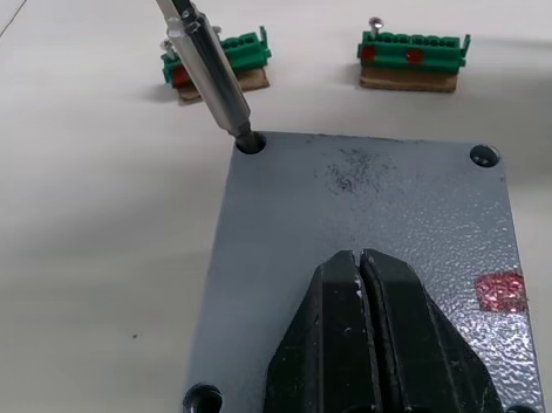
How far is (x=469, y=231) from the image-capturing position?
0.338 ft

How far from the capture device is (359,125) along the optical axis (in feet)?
0.677

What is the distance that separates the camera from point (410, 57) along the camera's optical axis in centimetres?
20.1

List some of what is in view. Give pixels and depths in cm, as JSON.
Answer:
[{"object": "grey lid", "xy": [348, 201], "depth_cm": 11.0}]

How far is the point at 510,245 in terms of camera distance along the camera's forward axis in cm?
10.0

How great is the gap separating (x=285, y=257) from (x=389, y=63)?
13.7cm

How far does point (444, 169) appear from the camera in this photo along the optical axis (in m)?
0.113

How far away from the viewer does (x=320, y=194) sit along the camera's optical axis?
11.2 centimetres

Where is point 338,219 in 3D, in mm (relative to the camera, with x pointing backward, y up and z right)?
(-108, -3, 15)

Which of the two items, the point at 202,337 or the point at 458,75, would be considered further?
the point at 458,75

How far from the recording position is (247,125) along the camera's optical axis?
138 millimetres

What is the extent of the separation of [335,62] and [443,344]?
0.188m

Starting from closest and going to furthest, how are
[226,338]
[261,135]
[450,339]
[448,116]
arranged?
[450,339] → [226,338] → [261,135] → [448,116]

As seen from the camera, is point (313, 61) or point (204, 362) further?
point (313, 61)

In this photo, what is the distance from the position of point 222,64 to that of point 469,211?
0.073 meters

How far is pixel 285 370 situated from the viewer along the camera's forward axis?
2.65 inches

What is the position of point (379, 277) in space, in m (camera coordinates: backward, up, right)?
(-0.087, -0.014, 0.020)

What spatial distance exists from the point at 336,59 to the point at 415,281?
0.564ft
